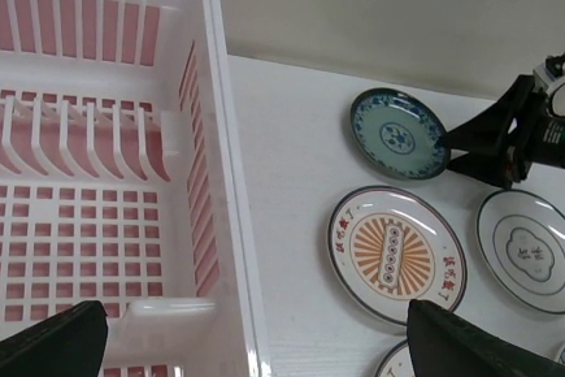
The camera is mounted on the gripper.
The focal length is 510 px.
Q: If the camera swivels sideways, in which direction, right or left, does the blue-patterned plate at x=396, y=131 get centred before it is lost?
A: right
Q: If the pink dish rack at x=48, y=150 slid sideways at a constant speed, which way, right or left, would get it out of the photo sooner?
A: left
